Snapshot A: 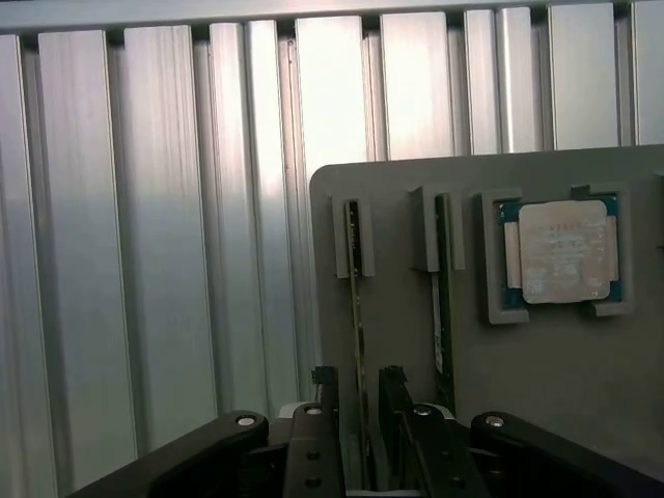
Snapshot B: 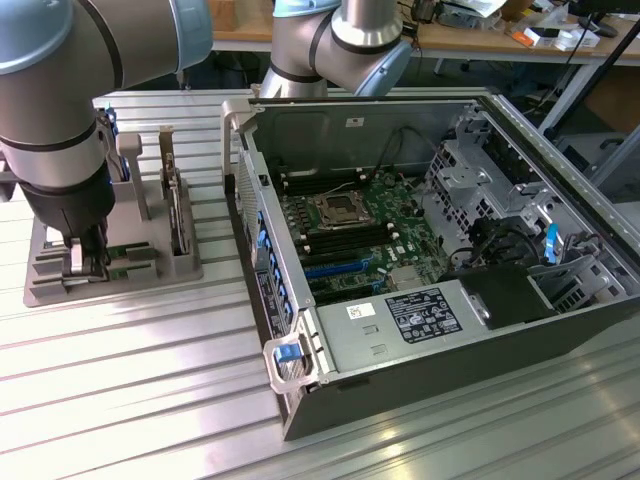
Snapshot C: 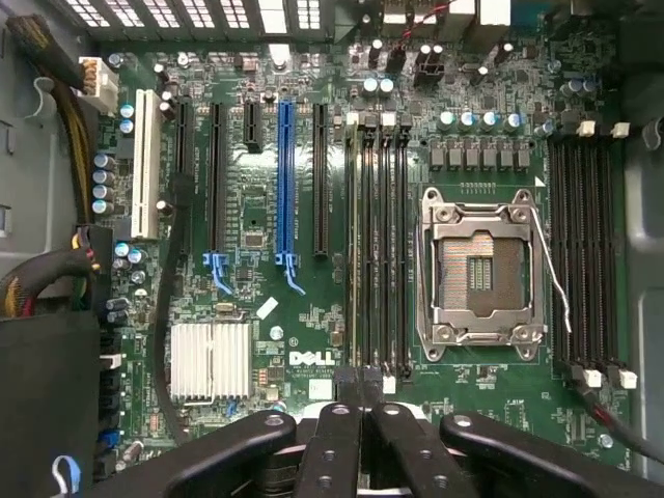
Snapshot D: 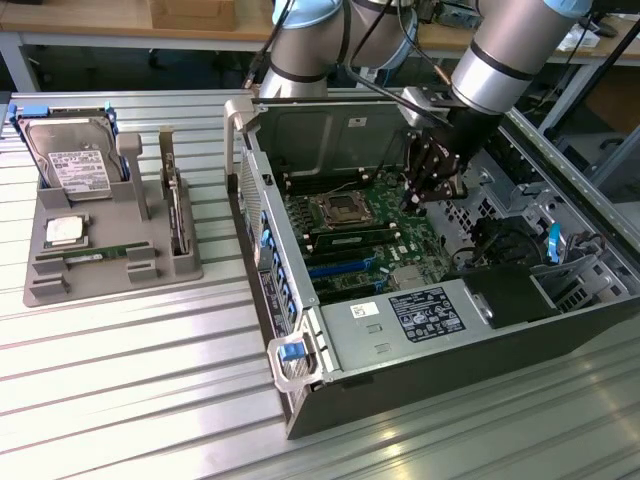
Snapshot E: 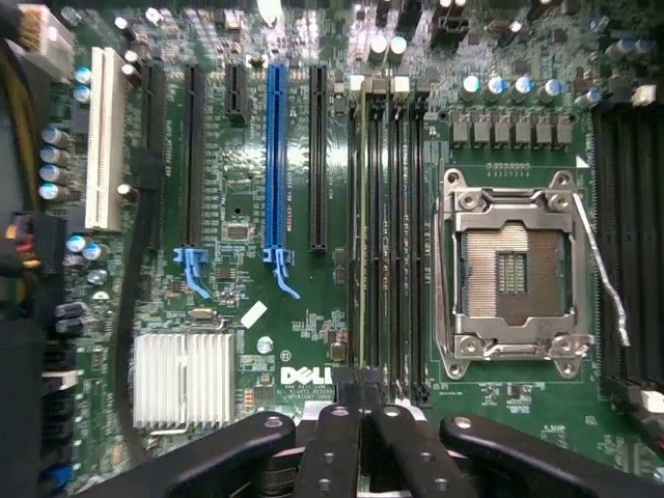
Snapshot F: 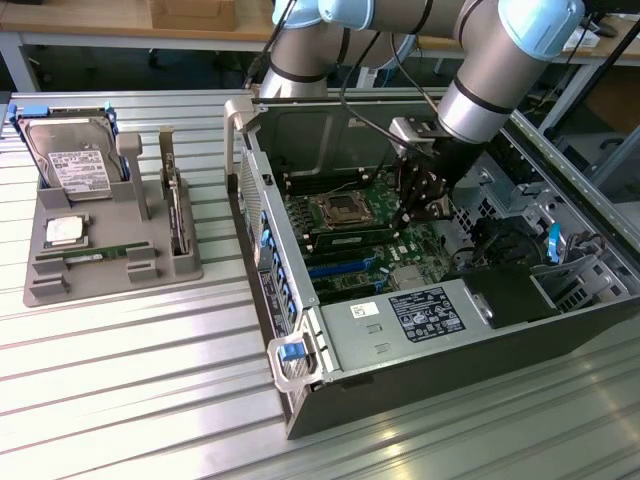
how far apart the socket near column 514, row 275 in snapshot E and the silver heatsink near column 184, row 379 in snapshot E 16.8 cm.
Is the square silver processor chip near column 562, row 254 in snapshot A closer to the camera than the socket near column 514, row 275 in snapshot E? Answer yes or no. Yes.
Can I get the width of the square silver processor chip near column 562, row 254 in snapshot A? 4.1 cm.
